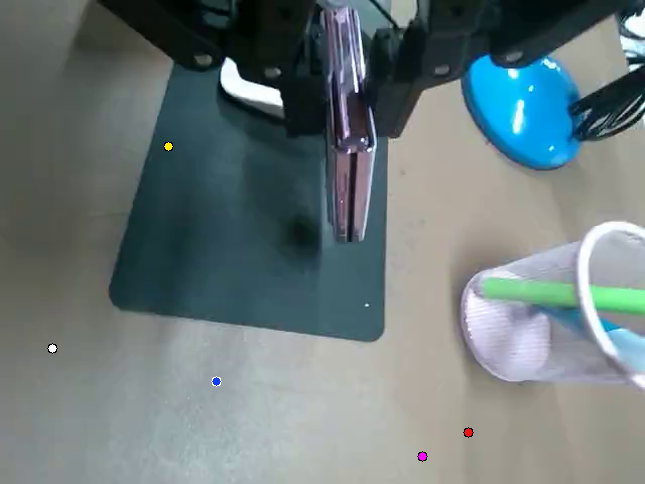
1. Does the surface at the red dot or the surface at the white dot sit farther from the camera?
surface at the red dot
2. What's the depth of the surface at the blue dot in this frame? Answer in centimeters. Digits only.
21.1
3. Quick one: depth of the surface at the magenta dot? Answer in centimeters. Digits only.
23.8
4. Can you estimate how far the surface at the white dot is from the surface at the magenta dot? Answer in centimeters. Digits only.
21.6
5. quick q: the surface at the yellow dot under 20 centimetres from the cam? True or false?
false
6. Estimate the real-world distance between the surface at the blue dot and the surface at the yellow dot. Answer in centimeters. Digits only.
14.4
